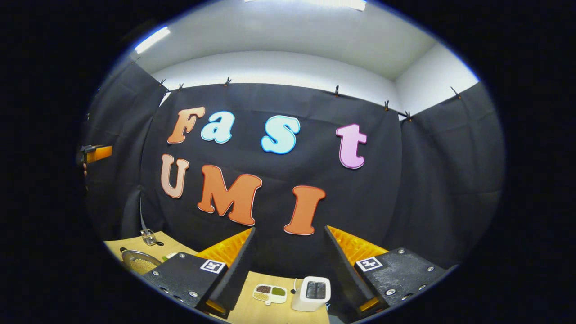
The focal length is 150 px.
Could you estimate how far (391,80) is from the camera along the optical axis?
1.316 meters

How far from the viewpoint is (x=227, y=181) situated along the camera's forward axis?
0.700 metres

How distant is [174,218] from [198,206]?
31.0 cm

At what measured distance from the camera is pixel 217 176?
70.0 cm

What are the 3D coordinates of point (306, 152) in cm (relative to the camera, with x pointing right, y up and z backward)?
(8.3, 6.8, -69.6)

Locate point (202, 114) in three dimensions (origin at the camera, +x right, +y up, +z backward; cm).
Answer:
(-59.1, 38.7, -79.9)

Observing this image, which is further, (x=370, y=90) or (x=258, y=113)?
(x=370, y=90)

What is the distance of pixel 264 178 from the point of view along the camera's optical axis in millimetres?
692

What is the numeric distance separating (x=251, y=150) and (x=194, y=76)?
1.726 meters

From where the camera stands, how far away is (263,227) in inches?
27.06

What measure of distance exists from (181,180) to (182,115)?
56.0 cm

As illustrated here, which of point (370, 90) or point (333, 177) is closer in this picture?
point (333, 177)

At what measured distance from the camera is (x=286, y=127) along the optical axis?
720 mm

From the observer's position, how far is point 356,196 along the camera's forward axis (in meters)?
0.676

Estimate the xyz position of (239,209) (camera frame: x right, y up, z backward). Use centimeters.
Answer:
(-25.8, -26.0, -69.0)

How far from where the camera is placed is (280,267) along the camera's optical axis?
668mm

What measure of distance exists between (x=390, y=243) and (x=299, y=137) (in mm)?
881

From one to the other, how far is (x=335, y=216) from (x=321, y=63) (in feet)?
6.281

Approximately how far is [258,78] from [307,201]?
1541 mm

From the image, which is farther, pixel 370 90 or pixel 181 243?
pixel 370 90

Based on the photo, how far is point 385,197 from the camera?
0.665 meters
